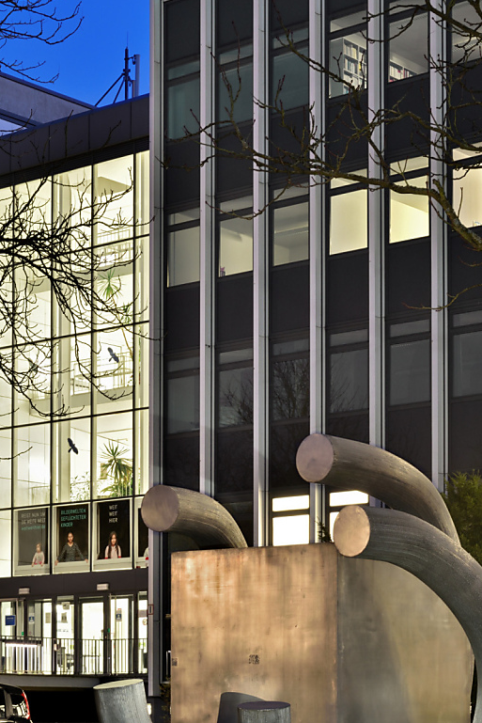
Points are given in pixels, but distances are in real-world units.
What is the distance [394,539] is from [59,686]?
23.5 meters

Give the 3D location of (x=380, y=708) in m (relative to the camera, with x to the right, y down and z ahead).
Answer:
(1.22, 3.04, 11.11)

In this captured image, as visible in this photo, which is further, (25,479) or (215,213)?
(25,479)

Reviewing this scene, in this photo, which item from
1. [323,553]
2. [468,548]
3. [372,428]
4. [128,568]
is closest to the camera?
[323,553]

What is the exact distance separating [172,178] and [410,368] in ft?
29.1

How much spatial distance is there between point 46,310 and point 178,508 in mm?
29678

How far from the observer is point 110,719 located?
37.0 feet

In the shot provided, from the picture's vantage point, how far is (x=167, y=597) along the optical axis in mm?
31497

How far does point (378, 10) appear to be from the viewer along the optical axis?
94.3ft

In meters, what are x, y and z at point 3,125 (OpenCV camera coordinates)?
(-8.06, -7.99, 43.46)

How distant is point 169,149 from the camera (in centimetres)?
3360

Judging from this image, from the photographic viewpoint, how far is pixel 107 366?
38490mm

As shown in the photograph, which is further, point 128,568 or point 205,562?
point 128,568

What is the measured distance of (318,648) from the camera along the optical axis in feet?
36.1

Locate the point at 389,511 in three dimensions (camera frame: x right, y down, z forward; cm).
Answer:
(124, 125, 1059)

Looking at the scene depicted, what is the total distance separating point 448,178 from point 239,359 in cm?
700

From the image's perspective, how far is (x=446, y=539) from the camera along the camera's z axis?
37.1 ft

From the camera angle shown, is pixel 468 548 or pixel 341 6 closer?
pixel 468 548

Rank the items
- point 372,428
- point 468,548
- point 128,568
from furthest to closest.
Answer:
1. point 128,568
2. point 372,428
3. point 468,548

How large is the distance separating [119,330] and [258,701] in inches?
1116

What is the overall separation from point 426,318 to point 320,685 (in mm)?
18030

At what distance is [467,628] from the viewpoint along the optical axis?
37.6 ft

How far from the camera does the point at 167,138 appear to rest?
33042 millimetres
